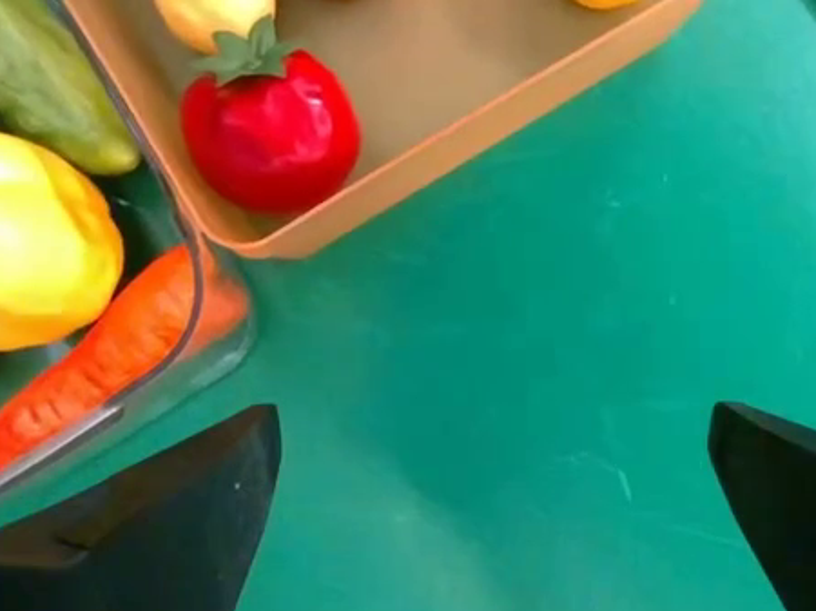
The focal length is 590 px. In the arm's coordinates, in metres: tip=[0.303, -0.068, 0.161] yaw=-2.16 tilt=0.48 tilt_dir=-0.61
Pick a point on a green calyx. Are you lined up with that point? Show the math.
Green calyx: pixel (251, 55)
Where the gripper would land: (468, 409)
Error right in the picture ≈ -0.089 m
Error up in the picture ≈ 0.140 m
Picture right, in the arm's axes = (cos(yaw), sin(yaw)) = (cos(-2.16), sin(-2.16)) = (-0.556, -0.831)
Picture up, in the arm's axes = (-sin(yaw), cos(yaw)) = (0.831, -0.556)
Move = error right · picture right + error up · picture up = -0.089 · (-0.556, -0.831) + 0.140 · (0.831, -0.556) = (0.166, -0.004) m
Goal = tip + move = (0.303, -0.068) + (0.166, -0.004) = (0.469, -0.072) m
Distance to move = √(0.166² + (-0.004)²) = 0.166 m
Lined up (within 0.02 m)? 0.166 ≥ 0.02, so no
